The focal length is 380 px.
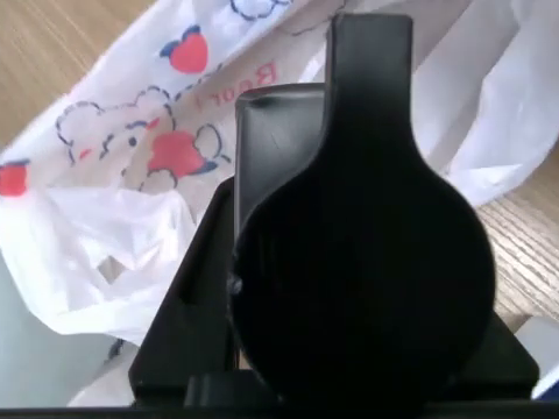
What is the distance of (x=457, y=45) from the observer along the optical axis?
23.7 centimetres

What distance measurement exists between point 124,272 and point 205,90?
149 millimetres

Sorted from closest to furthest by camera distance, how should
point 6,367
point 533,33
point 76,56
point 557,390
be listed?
point 557,390 → point 533,33 → point 76,56 → point 6,367

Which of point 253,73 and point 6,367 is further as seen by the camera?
point 6,367

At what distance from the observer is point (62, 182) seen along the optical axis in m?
0.23

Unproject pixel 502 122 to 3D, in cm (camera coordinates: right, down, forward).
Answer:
(10.7, -4.2, 18.3)

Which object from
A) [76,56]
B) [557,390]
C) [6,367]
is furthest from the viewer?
[6,367]

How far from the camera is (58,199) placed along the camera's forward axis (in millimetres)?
229

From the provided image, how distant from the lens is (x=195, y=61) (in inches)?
9.52

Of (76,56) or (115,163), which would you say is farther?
(76,56)

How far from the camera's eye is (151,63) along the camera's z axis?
23.3 cm

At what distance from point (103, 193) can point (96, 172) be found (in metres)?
0.02

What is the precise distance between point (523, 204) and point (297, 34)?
18.3cm

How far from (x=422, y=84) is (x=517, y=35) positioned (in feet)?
0.20

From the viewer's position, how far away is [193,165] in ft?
0.92

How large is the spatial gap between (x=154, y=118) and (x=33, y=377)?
125.6 cm

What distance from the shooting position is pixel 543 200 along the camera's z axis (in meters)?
0.22

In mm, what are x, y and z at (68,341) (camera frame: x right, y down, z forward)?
(-644, 403, 1131)

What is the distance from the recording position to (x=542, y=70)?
6.85 inches

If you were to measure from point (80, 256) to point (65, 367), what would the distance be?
45.67 inches

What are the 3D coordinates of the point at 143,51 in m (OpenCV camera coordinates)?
(-0.083, -0.097, 0.230)

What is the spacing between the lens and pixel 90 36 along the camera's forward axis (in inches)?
13.01

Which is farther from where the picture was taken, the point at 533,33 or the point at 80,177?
the point at 80,177
